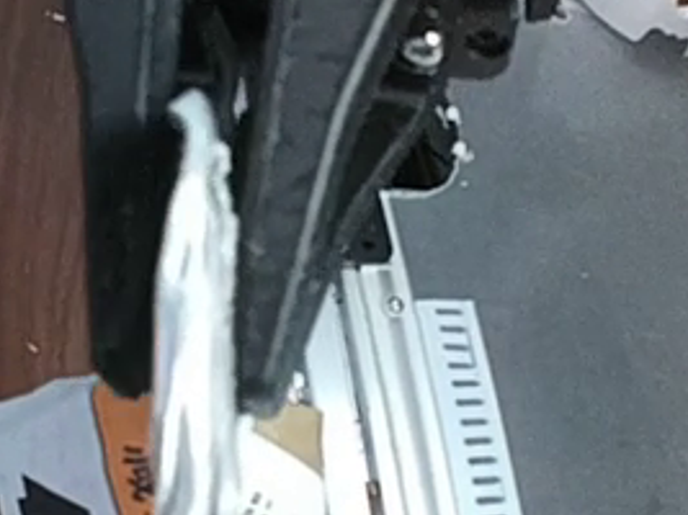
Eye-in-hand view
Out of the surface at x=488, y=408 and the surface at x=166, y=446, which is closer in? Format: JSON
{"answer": "surface at x=166, y=446"}
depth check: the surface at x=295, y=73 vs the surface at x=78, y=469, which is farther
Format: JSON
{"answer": "surface at x=78, y=469"}
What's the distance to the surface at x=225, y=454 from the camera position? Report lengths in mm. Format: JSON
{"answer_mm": 86}
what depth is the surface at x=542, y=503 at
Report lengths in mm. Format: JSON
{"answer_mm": 457}
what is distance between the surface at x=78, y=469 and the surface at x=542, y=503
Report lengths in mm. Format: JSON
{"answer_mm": 359}
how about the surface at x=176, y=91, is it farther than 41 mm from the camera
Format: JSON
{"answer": true}
